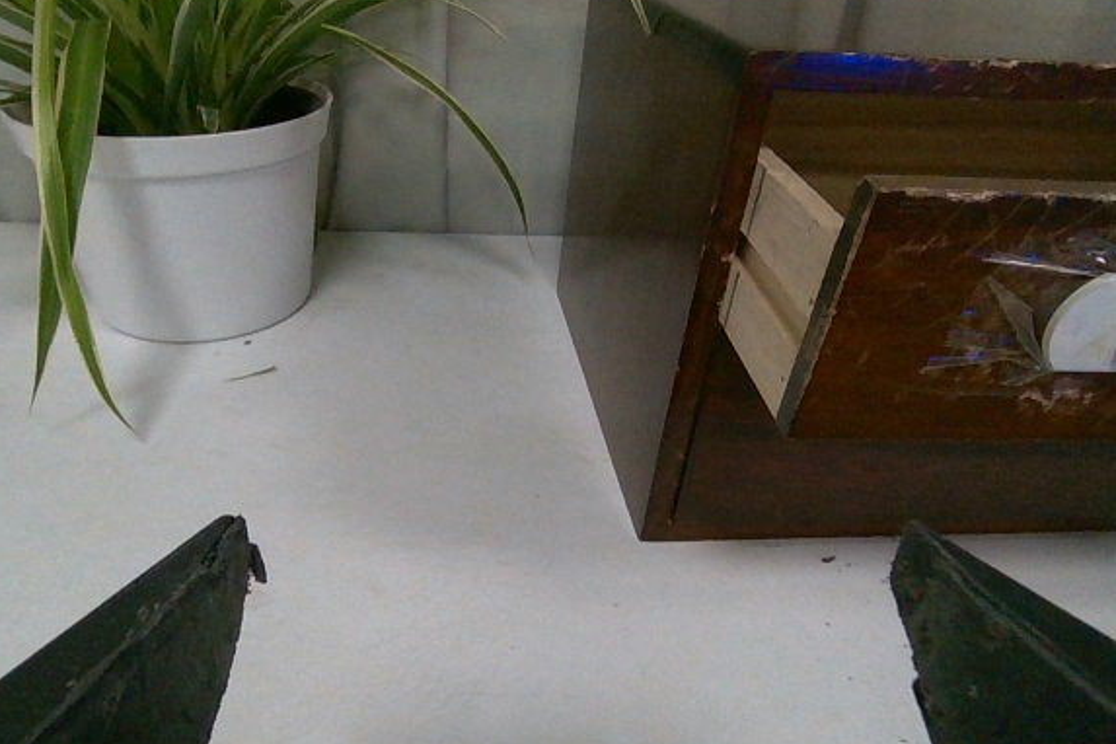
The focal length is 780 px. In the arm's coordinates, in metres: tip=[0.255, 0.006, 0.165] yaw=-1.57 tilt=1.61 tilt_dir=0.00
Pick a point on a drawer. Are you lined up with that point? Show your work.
Drawer: pixel (892, 318)
Where the gripper would land if it went straight down: below the image
Error right in the image ≈ 0.089 m
Error up in the image ≈ 0.096 m
Image right, in the arm's axes = (cos(yaw), sin(yaw)) = (cos(-1.57), sin(-1.57)) = (0.001, -1.000)
Image up, in the arm's axes = (-sin(yaw), cos(yaw)) = (1.000, 0.001)
Move = error right · image right + error up · image up = 0.089 · (0.001, -1.000) + 0.096 · (1.000, 0.001) = (0.096, -0.089) m
Target = tip + move = (0.255, 0.006) + (0.096, -0.089) = (0.351, -0.083) m
Length of the move = √(0.096² + (-0.089)²) = 0.131 m
Lined up (within 0.02 m)? 0.131 ≥ 0.02, so no
